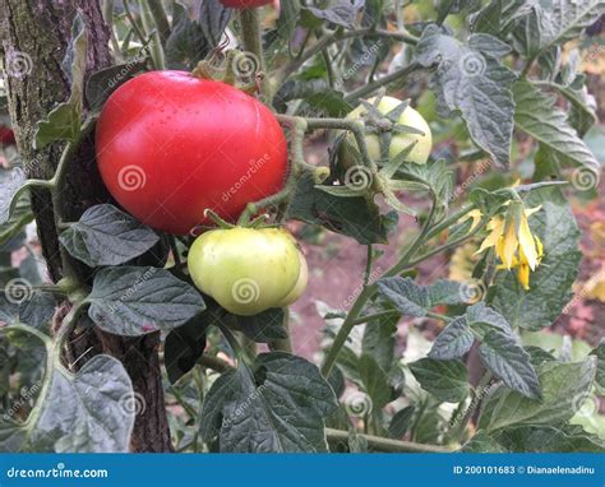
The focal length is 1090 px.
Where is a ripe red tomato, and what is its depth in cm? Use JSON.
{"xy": [188, 151], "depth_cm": 48.8}
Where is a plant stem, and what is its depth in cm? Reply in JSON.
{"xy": [369, 295], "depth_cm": 58.2}
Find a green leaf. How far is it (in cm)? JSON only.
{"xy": [548, 270], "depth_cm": 61.7}
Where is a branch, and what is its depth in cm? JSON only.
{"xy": [384, 443], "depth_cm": 60.8}
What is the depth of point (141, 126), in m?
0.49
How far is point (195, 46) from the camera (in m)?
0.57
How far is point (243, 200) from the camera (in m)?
0.51
